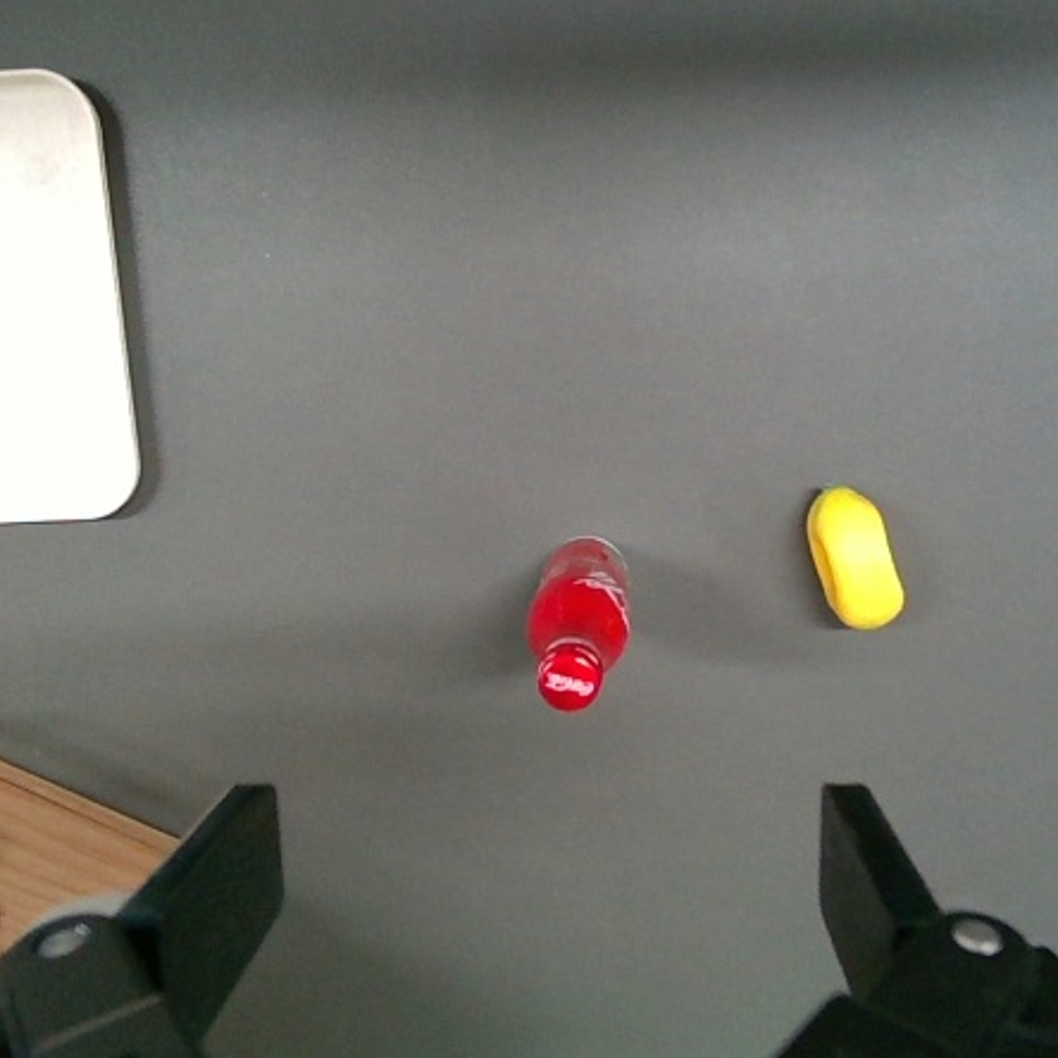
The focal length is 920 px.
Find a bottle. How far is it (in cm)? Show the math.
Location: (577, 615)
Opposite edges: (527, 624), (627, 624)
Size in the image = 627 - 527 = 100 px
True size ~ 5.0 cm
Depth = focal length * true size / size in the image = 920 * 5.0 / 100 = 46.0 cm
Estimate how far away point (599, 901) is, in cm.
60.9
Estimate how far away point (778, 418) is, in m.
0.566
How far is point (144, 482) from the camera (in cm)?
57.5
